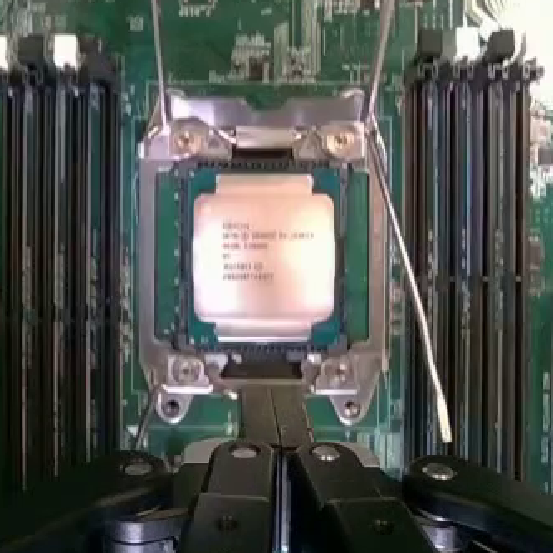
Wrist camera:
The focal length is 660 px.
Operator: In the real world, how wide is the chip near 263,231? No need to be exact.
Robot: approx. 4 centimetres
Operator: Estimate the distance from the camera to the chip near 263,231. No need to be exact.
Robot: approx. 19 centimetres
